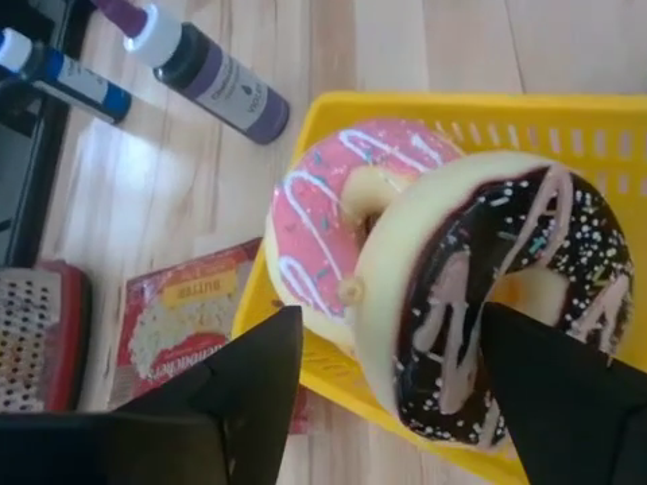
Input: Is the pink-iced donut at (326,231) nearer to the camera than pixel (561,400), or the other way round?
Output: pixel (561,400)
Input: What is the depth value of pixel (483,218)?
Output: around 4 inches
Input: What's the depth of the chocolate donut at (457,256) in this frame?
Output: around 4 inches
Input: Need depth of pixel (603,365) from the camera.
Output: around 3 inches
